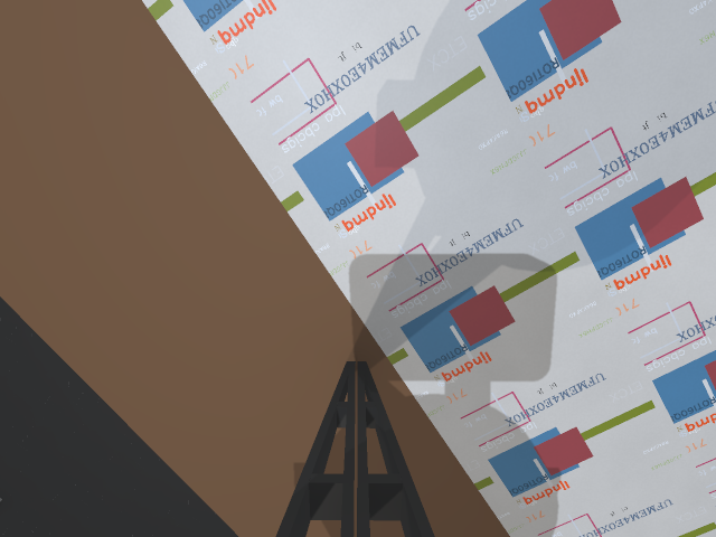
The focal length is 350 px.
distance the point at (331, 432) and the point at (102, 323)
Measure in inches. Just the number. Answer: 3.6
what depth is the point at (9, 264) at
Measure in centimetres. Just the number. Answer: 11.8
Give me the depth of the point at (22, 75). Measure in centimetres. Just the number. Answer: 10.3
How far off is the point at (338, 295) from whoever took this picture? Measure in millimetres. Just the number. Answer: 118
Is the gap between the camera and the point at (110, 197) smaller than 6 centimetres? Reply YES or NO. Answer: NO.
